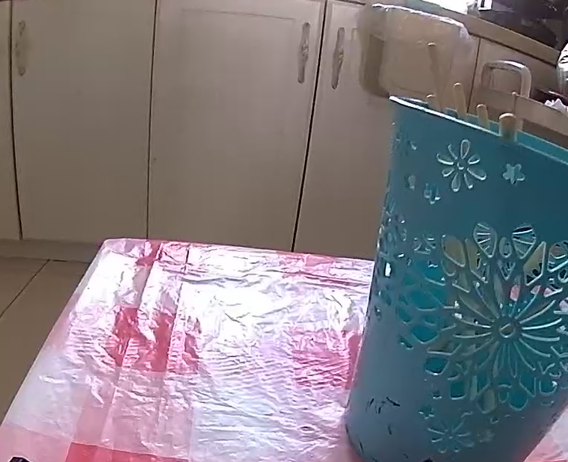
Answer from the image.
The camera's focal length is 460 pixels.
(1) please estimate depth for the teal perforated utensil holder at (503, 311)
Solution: roughly 139 millimetres
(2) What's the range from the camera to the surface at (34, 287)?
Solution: roughly 1051 millimetres
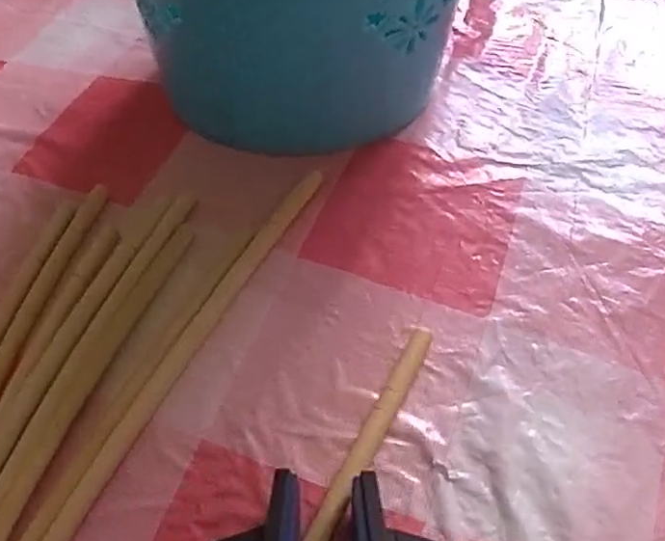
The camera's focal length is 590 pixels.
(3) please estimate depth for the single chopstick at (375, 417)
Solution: roughly 138 millimetres
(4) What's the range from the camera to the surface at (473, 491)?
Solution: roughly 127 millimetres
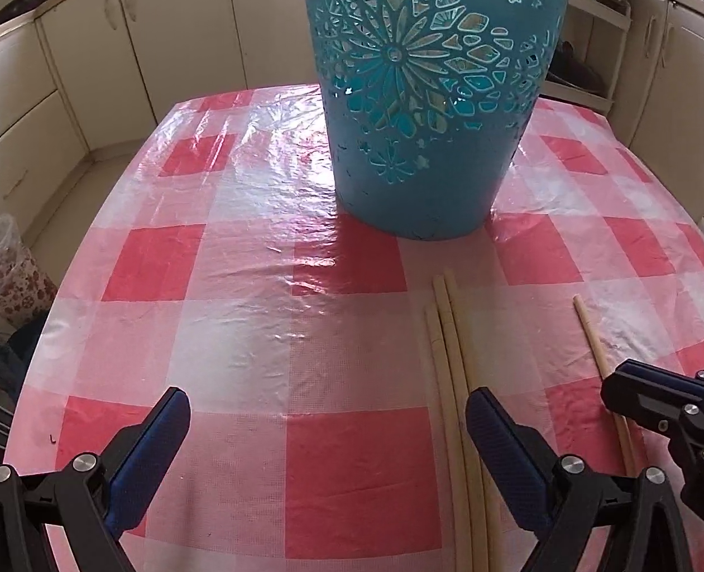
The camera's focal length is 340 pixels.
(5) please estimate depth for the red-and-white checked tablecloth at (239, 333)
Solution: roughly 147 millimetres
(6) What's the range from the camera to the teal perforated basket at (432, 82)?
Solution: roughly 110 millimetres
